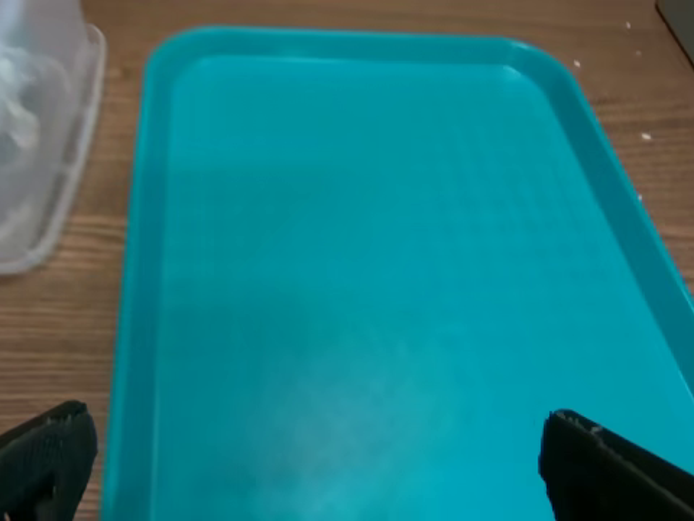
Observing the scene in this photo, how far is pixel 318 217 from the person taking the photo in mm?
270

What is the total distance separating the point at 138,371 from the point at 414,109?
9.59 inches

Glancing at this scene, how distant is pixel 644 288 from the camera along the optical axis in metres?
0.283

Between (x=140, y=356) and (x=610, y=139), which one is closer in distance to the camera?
(x=140, y=356)

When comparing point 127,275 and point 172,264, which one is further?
point 172,264

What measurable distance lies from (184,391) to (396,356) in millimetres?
103

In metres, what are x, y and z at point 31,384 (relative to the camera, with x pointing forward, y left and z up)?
(0.199, 0.140, -0.055)

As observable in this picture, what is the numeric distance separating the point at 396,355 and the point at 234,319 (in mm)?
82

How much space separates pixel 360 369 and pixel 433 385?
0.119ft

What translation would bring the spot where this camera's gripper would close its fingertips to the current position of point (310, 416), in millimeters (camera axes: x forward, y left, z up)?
(119, 11, -37)

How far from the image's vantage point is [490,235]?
286 mm

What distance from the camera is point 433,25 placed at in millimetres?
388

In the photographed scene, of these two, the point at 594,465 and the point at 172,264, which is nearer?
the point at 594,465

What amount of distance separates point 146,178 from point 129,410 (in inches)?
4.82

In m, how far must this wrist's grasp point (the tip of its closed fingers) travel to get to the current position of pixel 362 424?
0.128

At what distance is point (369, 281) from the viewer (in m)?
0.255

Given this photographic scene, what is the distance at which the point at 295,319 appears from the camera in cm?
23.6

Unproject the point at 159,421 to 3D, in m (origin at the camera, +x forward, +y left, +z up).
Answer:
(0.200, 0.082, -0.071)

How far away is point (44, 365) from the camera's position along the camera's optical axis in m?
0.204

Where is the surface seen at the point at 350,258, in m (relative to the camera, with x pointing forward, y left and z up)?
(0.260, -0.002, 0.001)

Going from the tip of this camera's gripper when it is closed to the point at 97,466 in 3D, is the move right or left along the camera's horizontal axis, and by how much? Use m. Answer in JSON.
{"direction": "left", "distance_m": 0.097}

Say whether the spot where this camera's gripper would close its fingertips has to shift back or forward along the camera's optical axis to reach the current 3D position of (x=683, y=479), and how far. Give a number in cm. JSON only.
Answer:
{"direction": "back", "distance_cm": 2.7}

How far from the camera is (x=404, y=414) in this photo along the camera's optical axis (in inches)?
8.72

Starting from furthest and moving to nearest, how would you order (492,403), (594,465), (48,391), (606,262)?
(606,262), (492,403), (48,391), (594,465)

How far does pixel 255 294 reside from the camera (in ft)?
0.783

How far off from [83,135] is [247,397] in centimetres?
18.4

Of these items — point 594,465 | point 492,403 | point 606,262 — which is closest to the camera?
point 594,465
